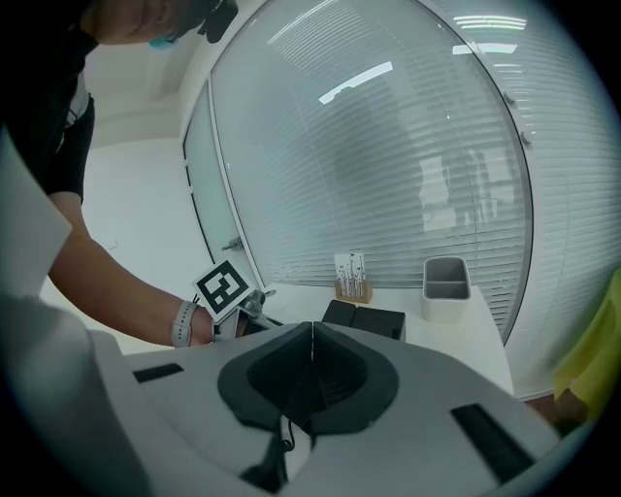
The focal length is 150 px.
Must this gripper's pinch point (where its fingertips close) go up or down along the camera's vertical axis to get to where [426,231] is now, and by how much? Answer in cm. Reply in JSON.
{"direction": "up", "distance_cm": 9.5}

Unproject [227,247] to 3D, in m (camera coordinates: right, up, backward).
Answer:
(-0.527, 0.007, -0.843)

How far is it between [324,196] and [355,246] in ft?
0.597

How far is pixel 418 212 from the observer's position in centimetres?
31.0

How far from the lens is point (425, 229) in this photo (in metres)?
0.312

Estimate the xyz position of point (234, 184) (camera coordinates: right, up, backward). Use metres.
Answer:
(-0.413, 0.338, -0.693)

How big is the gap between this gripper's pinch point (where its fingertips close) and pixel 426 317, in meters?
0.283

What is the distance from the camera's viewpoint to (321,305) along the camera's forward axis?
16.62 inches

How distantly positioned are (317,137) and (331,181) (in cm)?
14.4

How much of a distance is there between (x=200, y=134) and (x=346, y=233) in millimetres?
1319

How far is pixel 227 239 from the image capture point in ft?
3.058

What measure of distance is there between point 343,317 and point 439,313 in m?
0.188

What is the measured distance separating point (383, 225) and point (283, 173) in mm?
386

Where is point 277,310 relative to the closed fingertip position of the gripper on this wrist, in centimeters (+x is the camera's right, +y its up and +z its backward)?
(-11.0, -15.6, -35.9)

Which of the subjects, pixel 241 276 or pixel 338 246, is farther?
pixel 338 246

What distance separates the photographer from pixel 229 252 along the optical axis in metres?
0.982

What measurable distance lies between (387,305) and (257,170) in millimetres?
677

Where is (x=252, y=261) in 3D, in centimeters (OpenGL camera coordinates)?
(-33.7, -7.6, -80.1)

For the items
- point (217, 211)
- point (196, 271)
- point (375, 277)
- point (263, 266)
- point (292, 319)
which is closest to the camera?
point (292, 319)

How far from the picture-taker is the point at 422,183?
0.282 meters

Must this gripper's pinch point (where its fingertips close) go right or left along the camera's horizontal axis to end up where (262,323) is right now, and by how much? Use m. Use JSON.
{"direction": "left", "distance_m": 0.054}

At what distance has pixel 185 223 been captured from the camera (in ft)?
3.920

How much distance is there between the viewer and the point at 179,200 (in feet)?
3.773

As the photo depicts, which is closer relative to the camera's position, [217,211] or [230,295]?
[230,295]

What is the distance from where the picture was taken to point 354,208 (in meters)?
0.404

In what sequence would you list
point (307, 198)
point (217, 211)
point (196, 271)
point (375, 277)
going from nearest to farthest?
point (375, 277), point (307, 198), point (217, 211), point (196, 271)

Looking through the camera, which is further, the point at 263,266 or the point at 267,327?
the point at 263,266
